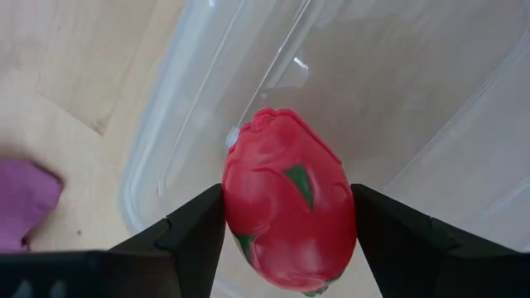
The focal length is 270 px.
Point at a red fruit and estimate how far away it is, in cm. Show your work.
Pixel: (290, 208)
Opposite edges: (234, 144), (344, 267)
Size in pixels = √((344 - 234)² + (267 - 144)²) = 165 px
Actual size ≈ 5.7 cm
Distance = focal length × actual size / size in pixels = 270 × 5.7 / 165 = 9.3 cm
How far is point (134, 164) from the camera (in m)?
0.160
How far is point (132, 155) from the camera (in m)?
0.158
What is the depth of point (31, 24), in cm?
14.2
